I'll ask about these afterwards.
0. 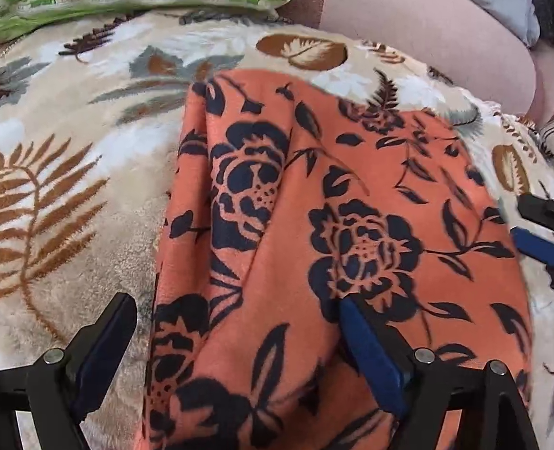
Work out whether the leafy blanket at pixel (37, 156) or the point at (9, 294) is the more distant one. leafy blanket at pixel (37, 156)
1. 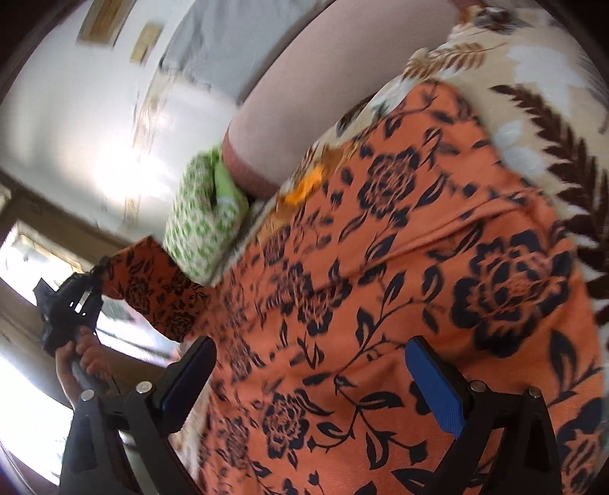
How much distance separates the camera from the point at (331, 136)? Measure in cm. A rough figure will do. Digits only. 37
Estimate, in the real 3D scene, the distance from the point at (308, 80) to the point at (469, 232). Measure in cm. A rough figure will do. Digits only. 42
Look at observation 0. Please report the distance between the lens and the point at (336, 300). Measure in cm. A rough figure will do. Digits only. 12
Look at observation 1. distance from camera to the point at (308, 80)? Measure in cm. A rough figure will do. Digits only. 35
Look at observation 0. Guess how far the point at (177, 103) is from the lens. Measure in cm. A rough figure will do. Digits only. 23
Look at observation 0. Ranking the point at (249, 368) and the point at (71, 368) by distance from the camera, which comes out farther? point at (249, 368)
